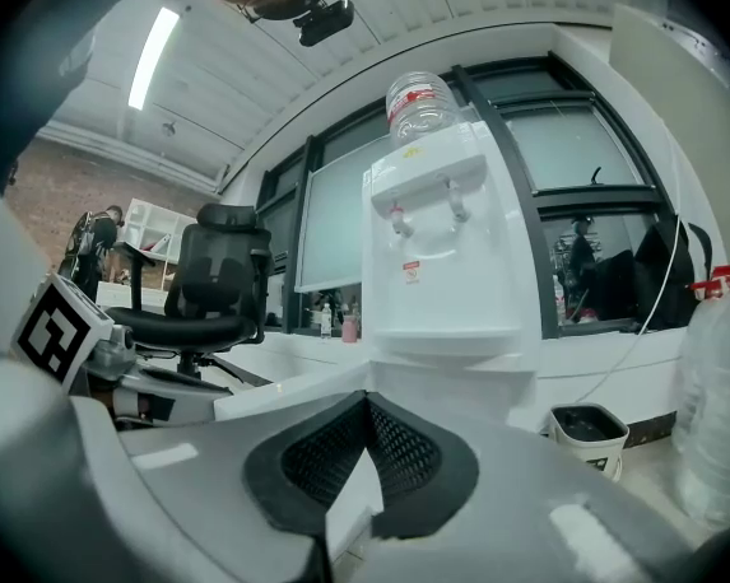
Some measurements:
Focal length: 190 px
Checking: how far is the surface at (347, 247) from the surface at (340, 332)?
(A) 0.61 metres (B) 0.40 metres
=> A
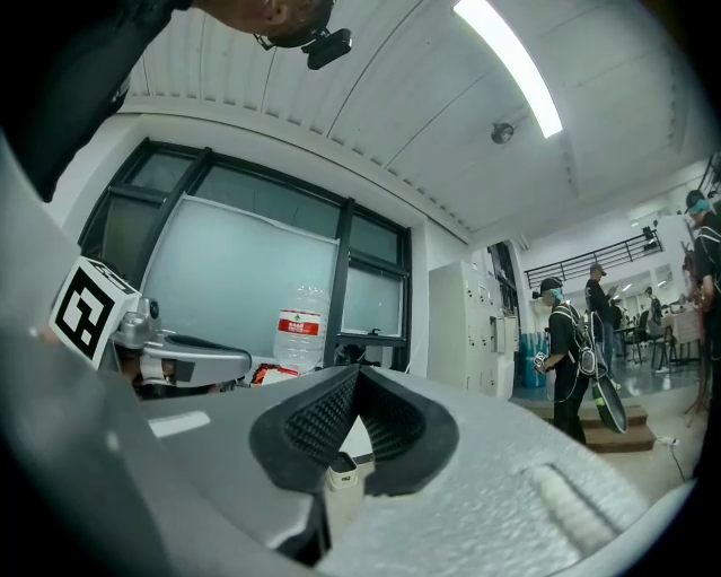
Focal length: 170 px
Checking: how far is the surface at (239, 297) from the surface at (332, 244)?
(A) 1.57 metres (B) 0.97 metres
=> B
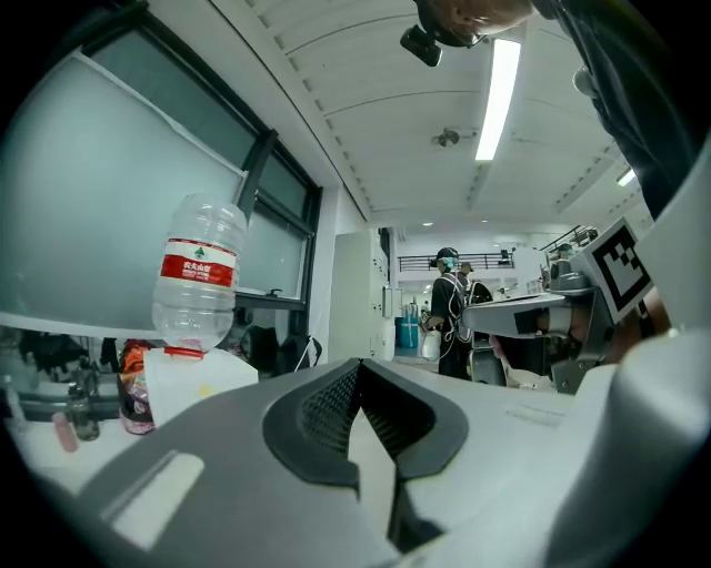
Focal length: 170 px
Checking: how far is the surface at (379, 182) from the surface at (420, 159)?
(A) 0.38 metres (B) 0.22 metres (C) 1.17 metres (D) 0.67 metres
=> D
